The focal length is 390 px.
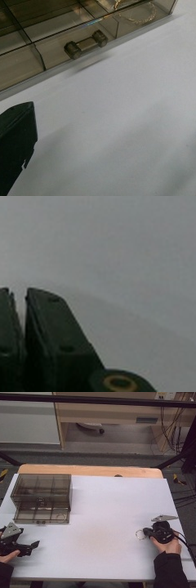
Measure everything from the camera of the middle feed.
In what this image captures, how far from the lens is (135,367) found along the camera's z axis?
0.116 m

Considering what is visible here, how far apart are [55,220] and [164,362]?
0.055 meters

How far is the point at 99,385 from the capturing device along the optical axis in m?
0.072

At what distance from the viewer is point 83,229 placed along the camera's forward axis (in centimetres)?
13.1

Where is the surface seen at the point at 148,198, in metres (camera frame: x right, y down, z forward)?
(0.016, -0.032, 0.141)

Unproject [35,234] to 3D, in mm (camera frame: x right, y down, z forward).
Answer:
(-20, -19, 127)

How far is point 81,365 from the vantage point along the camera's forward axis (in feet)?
0.248

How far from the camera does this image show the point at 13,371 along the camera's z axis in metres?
0.074

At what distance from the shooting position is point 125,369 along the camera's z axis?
115 millimetres

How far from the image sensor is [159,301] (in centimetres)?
12.6

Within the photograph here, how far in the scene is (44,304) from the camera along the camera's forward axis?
8.9 cm

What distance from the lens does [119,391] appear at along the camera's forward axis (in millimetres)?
72

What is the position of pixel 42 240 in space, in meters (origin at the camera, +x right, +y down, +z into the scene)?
(-0.018, -0.017, 0.127)
